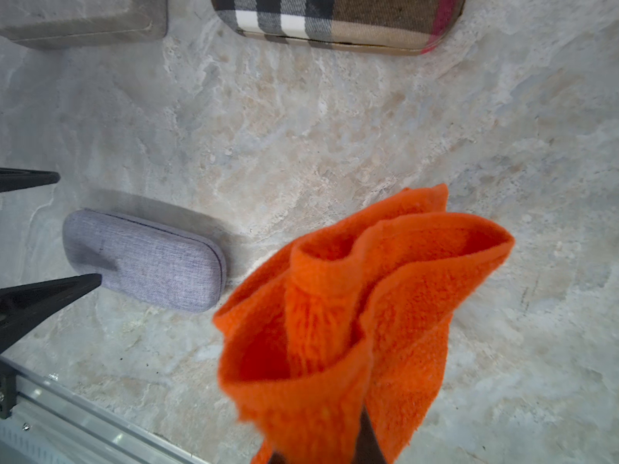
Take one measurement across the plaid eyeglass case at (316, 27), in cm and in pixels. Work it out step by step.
True size ≈ 14.3 cm
Opposite edges: (230, 27), (450, 27)
Size in the image = 450 - 230 = 220 px
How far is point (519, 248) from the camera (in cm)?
17.8
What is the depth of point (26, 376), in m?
0.333
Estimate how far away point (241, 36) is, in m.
0.201
